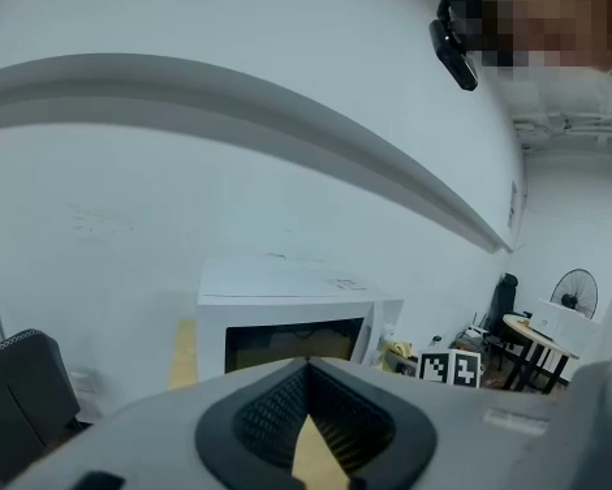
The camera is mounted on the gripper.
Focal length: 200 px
Question: Which of the two, the surface at <350, 236> or the surface at <250, 377>, is further from the camera?
Answer: the surface at <350, 236>

Question: What's the distance from my viewpoint to the surface at <149, 127>? Say it as you would aloud.
Answer: nineteen inches

Question: What depth would a depth sensor at the camera report for the surface at <195, 200>? Say it as you would aloud.
Answer: twenty-three inches

Question: Compute the norm of the vector from the surface at <195, 200> to the surface at <413, 136>. Say it as you would aloud.
Answer: thirty-four inches

